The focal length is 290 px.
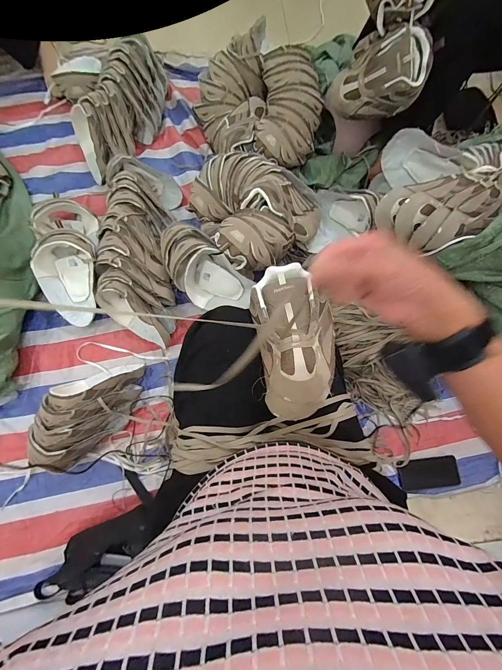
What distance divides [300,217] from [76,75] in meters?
0.863

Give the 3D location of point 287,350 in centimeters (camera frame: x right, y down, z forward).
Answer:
(5.7, 2.4, 44.7)

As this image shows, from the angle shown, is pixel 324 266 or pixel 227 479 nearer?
pixel 324 266

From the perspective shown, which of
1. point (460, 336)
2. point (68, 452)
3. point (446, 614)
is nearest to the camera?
point (446, 614)

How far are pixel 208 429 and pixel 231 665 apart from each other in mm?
303

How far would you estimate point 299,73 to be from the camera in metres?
0.835

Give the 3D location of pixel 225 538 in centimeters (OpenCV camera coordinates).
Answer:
(-1.8, 14.9, 21.3)

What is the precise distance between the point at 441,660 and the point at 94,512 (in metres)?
0.828

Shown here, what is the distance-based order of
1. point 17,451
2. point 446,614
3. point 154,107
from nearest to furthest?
point 446,614
point 17,451
point 154,107

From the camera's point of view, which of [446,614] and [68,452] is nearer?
[446,614]

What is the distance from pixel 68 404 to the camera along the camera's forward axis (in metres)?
0.679

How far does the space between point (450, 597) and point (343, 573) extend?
61 millimetres

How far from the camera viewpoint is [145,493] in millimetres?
772

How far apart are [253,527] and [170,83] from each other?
4.293ft

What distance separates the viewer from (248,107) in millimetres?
888

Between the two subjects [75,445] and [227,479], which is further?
[75,445]

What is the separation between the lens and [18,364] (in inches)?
32.35

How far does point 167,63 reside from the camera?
102.0cm

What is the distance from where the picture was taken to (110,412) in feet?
2.412

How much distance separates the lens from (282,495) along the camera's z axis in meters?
0.279

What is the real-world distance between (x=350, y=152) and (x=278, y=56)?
1.101 feet

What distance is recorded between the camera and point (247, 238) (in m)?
0.662

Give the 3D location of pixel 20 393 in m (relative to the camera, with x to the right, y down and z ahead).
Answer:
(-0.643, 0.162, 0.810)
